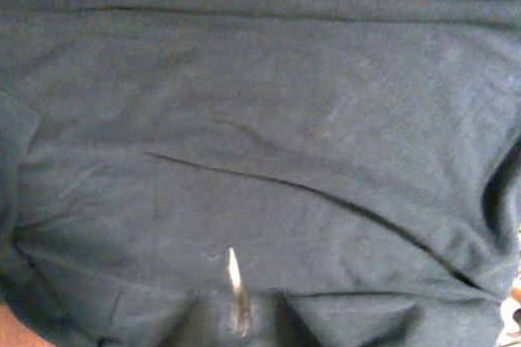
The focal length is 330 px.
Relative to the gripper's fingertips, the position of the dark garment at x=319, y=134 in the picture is higher.
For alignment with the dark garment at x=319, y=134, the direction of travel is right.
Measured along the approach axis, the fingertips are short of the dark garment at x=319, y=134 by 13 cm.
